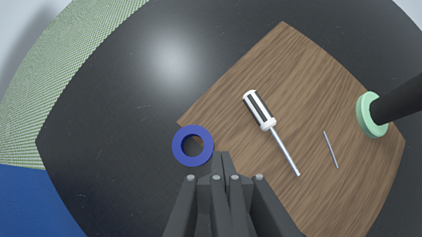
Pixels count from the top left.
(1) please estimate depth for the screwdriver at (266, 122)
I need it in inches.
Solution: Approx. 8.8 in.
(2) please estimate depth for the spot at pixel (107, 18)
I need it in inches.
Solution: Approx. 67.7 in.
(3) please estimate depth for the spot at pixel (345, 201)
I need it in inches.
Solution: Approx. 7.8 in.
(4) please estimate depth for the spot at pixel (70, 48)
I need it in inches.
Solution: Approx. 64.8 in.
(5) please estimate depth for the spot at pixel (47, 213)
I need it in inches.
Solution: Approx. 9.4 in.
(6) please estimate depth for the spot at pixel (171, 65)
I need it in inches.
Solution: Approx. 11.4 in.
